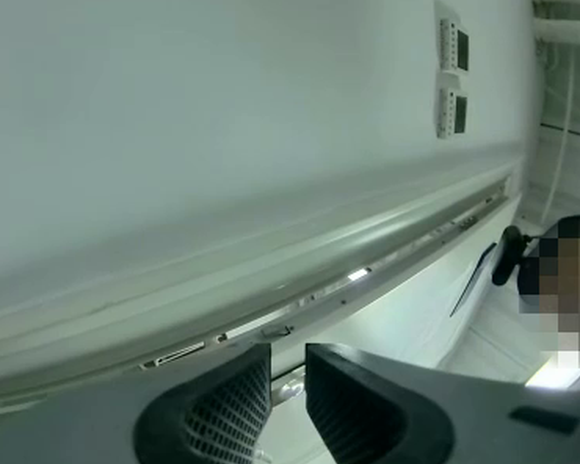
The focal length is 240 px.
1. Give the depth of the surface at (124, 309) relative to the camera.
18.9 centimetres
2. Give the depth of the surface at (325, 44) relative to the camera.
20.2 centimetres
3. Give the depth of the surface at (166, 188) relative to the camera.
18.3 centimetres
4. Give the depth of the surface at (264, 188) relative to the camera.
22.8 centimetres
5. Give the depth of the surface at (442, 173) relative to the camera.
38.2 centimetres
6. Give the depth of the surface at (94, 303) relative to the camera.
17.4 centimetres
